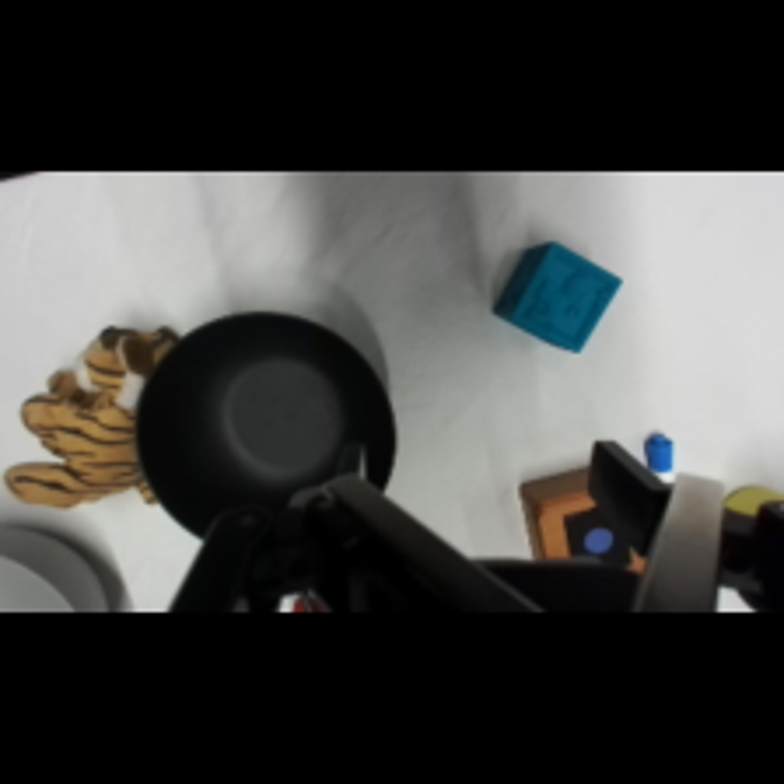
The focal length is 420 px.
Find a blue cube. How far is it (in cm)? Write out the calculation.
Position in the image: (558, 295)
Opposite edges: (536, 333), (579, 257)
Size in the image = sqrt((579 - 536)^2 + (333 - 257)^2) = 87 px
Actual size ≈ 5.5 cm
Depth = focal length * actual size / size in the image = 420 * 5.5 / 87 = 26.6 cm
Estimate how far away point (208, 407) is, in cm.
32.6
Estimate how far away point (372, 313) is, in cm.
32.7
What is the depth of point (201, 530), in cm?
29.9
